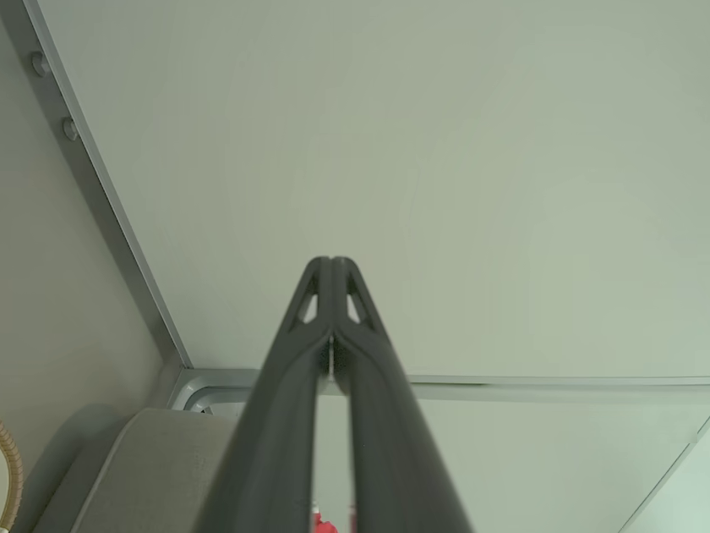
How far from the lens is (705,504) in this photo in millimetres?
1113

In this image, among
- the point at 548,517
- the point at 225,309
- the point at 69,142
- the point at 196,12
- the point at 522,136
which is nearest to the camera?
the point at 196,12

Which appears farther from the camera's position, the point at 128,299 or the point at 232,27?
the point at 128,299

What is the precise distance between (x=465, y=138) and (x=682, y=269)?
42.6cm

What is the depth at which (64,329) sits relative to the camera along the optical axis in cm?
62.7

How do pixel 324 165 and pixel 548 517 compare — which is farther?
pixel 548 517

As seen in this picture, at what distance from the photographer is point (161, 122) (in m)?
0.565

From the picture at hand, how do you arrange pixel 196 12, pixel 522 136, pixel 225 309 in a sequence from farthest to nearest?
pixel 225 309
pixel 522 136
pixel 196 12

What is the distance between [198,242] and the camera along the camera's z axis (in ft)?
2.289

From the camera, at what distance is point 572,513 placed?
1.226 meters

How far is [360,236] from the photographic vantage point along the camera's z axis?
2.234ft

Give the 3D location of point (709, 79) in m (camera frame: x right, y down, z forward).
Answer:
(0.431, -0.226, 0.502)

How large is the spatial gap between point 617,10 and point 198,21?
0.495 metres

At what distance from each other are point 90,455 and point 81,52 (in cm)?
58.9

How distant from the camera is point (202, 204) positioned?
0.650m

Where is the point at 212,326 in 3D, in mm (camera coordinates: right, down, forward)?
(-290, 123, 826)

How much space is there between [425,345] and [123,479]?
56.2 centimetres

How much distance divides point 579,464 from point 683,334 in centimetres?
46.8

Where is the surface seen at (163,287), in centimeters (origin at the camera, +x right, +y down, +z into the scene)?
(-36.7, 4.0, 76.6)

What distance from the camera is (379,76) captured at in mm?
524

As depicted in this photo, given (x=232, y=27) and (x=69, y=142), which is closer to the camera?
(x=232, y=27)

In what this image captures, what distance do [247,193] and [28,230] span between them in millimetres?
327

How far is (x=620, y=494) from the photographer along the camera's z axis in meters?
1.149
